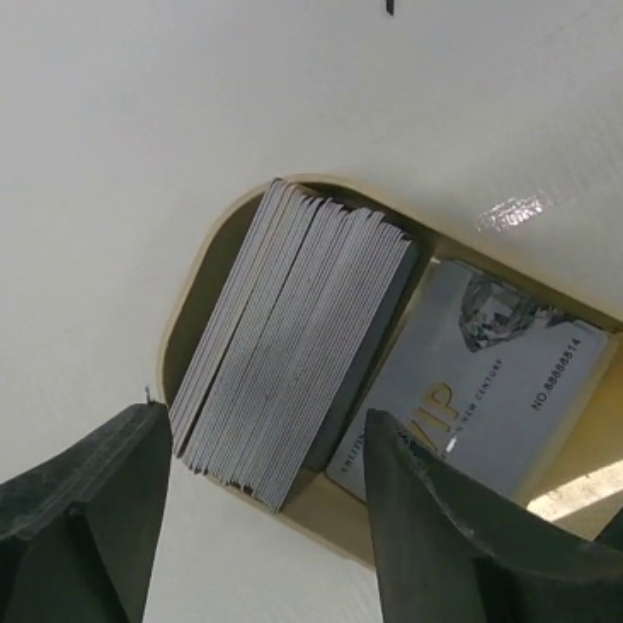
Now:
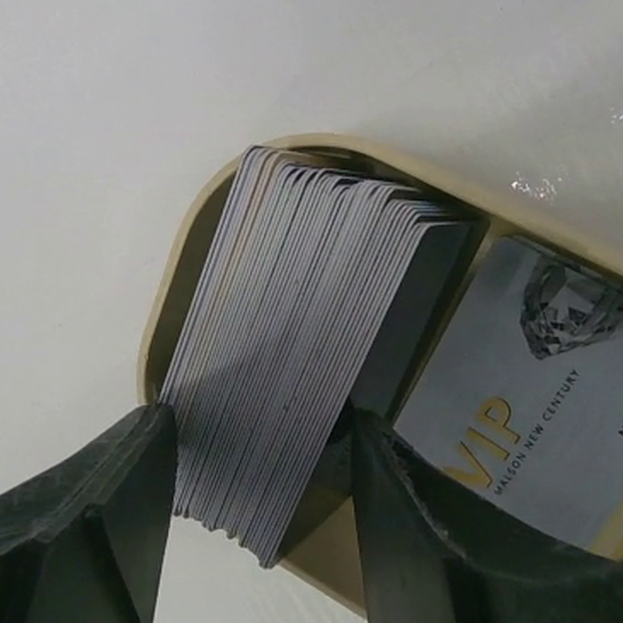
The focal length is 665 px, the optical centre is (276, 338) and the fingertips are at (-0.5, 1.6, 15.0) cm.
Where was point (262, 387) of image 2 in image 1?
[273, 371]
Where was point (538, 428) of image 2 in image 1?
[472, 405]
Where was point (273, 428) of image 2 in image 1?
[280, 405]
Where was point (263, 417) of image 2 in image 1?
[273, 395]
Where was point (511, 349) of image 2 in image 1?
[451, 345]
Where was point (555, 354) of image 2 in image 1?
[484, 348]
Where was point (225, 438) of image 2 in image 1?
[240, 412]
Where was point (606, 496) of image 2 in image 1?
[523, 458]
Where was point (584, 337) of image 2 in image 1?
[505, 335]
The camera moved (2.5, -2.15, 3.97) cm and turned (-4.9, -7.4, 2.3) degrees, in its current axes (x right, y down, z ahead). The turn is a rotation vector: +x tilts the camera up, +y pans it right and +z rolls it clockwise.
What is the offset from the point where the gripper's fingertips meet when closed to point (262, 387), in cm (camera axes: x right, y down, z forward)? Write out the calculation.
In image 1: (273, 371)
Lens distortion: small
Corrected for the turn = (273, 371) rotated by (4.9, 7.4, -2.3) degrees = (360, 312)
Parallax in x = 360 − 262 = 98 px
Pixels from centre = 360 − 276 = 84 px
Depth = (focal length × move right − pixels from centre × move ahead) ÷ parallax = (665 × 2.5 − 84 × 3.97) ÷ 98 = (1662.5 − 333.48) ÷ 98 = 1329.02 ÷ 98 = 13.6 cm
Right of the camera = (x − centre x) × depth ÷ focal length = (262 − 276) × 13.6 ÷ 665 = -0.3 cm
Down from the camera = (y − centre y) × depth ÷ focal length = (387 − 338) × 13.6 ÷ 665 = 1.0 cm
From the fingertips = (right, down, depth) − fingertips = (-0.3, 1.0, 13.6) − (-0.5, 1.6, 15.0) = (0.2, -0.6, -1.4) cm
Would closing now pinch that exact spot? maybe
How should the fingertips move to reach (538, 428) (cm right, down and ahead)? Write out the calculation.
In image 1: (472, 405)
Lens distortion: small
Corrected for the turn = (472, 405) rotated by (4.9, 7.4, -2.3) degrees = (570, 340)
Parallax in y = 340 − 428 = -88 px
Pixels from centre = 340 − 338 = 2 px
Depth = (focal length × move down − pixels from centre × move ahead) ÷ parallax = (665 × (-2.15) − 2 × 3.97) ÷ (-88) = (-1429.75 − 7.94) ÷ (-88) = -1437.69 ÷ (-88) = 16.3 cm
Right of the camera = (x − centre x) × depth ÷ focal length = (538 − 276) × 16.3 ÷ 665 = 6.4 cm
Down from the camera = (y − centre y) × depth ÷ focal length = (428 − 338) × 16.3 ÷ 665 = 2.2 cm
From the fingertips = (right, down, depth) − fingertips = (6.4, 2.2, 16.3) − (-0.5, 1.6, 15.0) = (6.9, 0.6, 1.3) cm
Would closing now pinch that exact spot? no
